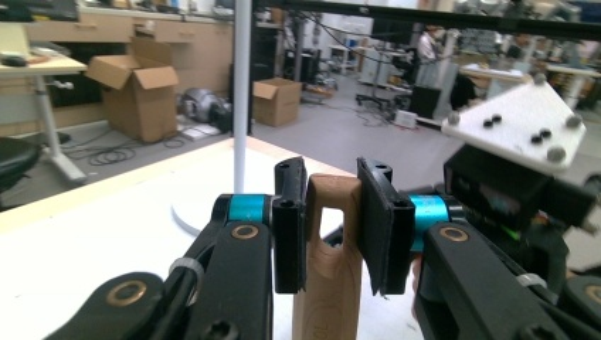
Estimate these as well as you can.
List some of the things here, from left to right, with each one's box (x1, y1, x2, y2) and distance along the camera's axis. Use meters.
- black office chair: [0, 137, 40, 211]; 0.977 m
- white desk: [0, 137, 422, 340]; 0.381 m
- white desk: [0, 57, 86, 183]; 1.317 m
- cardboard box: [86, 38, 179, 142]; 2.002 m
- white pole with base: [232, 0, 252, 194]; 0.402 m
- cardboard box: [252, 78, 302, 126]; 2.658 m
- white desk: [329, 44, 357, 75]; 4.616 m
- white desk: [356, 47, 407, 86]; 3.797 m
- black office chair: [449, 74, 478, 110]; 3.555 m
- white desk: [547, 64, 601, 109]; 3.743 m

